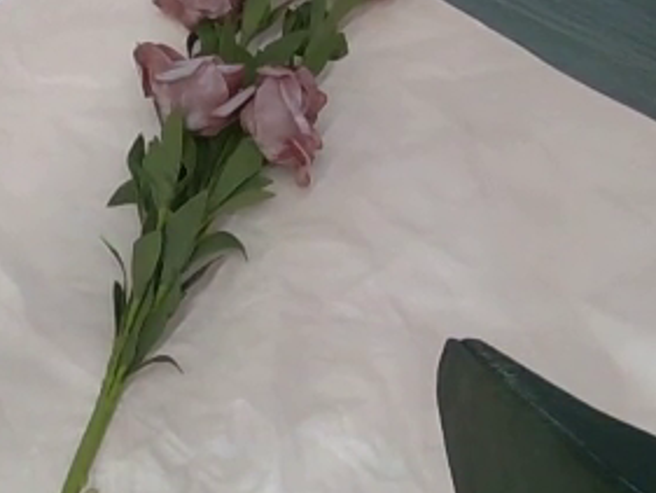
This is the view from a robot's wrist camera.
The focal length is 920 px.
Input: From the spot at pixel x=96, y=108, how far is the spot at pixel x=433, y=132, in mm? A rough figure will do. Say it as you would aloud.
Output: one hundred sixty-three millimetres
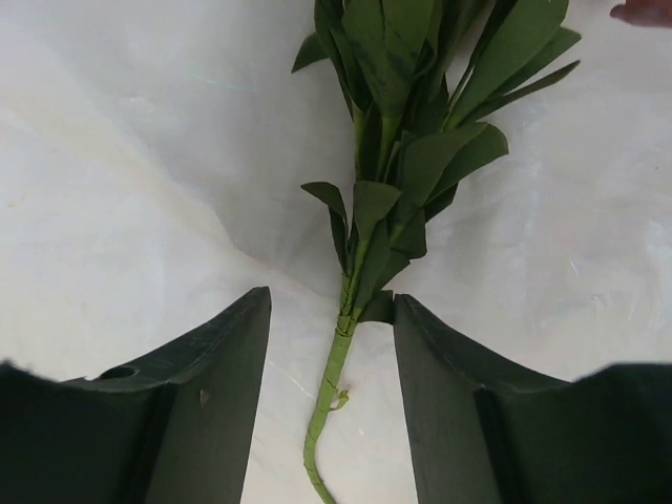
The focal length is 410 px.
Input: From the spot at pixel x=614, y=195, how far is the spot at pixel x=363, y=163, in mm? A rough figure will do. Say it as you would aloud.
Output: ninety millimetres
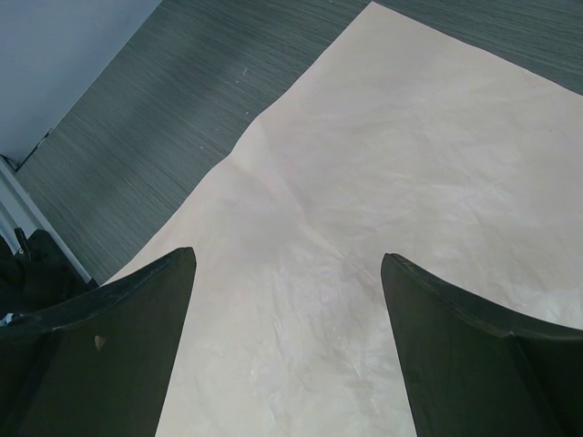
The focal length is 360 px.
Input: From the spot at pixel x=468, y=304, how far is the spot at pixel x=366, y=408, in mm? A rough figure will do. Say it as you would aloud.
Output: two hundred sixty millimetres
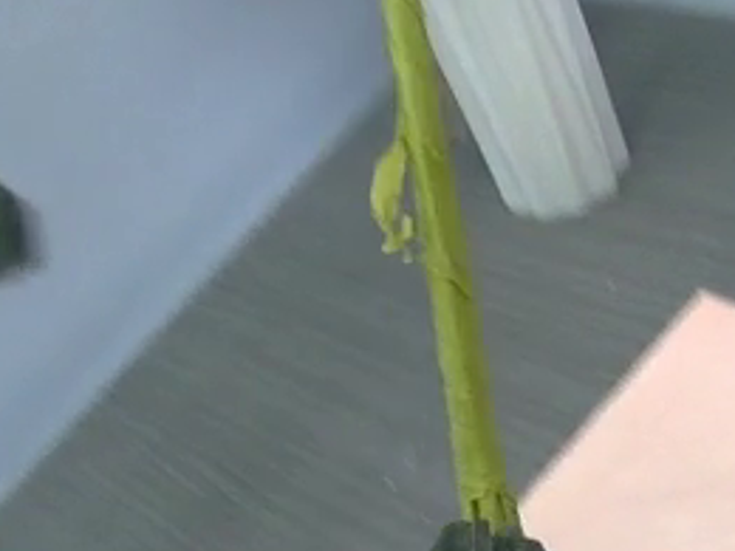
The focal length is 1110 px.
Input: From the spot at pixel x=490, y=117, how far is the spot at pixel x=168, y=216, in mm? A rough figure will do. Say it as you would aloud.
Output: two hundred eighty-five millimetres
